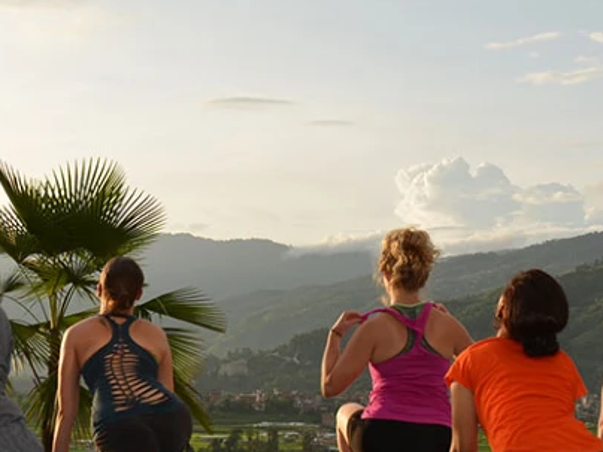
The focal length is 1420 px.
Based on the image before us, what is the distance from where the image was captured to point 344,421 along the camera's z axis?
953cm

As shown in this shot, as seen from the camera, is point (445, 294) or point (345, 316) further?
point (445, 294)

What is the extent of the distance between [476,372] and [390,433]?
2.13 m

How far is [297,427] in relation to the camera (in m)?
21.8

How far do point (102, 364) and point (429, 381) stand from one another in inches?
82.6

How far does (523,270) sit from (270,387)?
32.4 metres

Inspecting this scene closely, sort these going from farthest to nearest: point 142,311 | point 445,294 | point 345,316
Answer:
point 445,294 → point 142,311 → point 345,316

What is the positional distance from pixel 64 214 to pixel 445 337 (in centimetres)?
546

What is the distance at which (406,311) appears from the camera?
29.4 ft

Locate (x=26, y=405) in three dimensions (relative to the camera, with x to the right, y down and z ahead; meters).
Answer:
(-2.72, 1.77, 14.00)

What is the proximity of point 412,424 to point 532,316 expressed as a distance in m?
2.29

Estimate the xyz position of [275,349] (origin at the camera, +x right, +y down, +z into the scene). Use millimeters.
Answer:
(-883, 4211, 48043)

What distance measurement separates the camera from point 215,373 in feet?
149

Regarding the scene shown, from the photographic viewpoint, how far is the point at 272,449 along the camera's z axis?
19.1 metres

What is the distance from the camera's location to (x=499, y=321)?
7.11 meters

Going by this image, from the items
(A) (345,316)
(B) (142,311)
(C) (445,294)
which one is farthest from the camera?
(C) (445,294)

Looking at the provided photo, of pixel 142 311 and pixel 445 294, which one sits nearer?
pixel 142 311

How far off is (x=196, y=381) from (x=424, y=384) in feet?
16.8

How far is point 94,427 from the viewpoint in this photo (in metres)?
9.27

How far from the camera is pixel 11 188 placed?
13440mm

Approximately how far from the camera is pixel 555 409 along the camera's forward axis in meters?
6.82

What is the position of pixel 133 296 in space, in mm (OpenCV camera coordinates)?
(-1088, 457, 9200)
